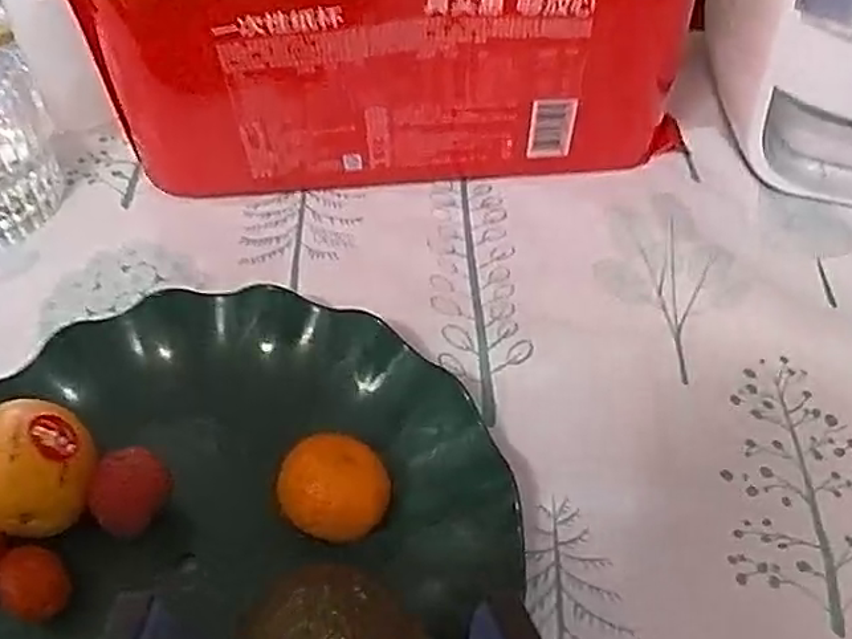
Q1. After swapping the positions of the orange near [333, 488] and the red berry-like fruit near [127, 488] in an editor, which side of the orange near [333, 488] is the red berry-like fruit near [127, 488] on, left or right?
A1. right

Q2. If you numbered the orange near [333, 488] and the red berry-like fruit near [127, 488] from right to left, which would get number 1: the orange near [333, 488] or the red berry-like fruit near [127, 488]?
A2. the orange

